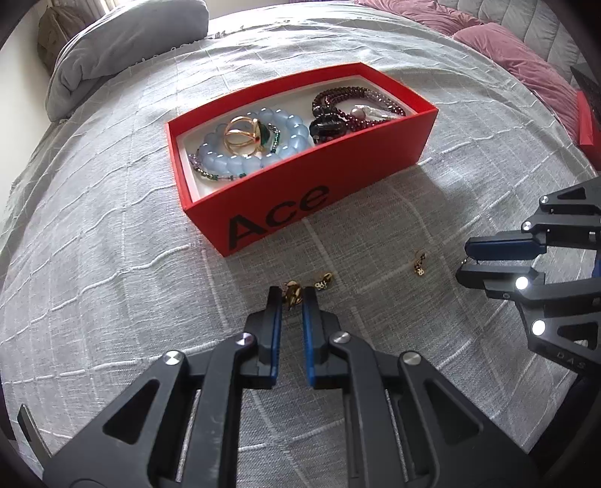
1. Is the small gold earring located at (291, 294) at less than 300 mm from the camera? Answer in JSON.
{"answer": true}
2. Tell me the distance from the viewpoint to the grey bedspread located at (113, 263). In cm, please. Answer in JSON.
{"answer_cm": 15.0}
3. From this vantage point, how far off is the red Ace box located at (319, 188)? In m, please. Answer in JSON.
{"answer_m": 0.136}
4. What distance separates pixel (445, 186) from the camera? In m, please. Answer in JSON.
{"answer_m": 0.157}
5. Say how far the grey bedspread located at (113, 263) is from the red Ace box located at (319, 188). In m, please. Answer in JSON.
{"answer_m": 0.174}
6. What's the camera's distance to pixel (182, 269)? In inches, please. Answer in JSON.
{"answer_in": 5.7}
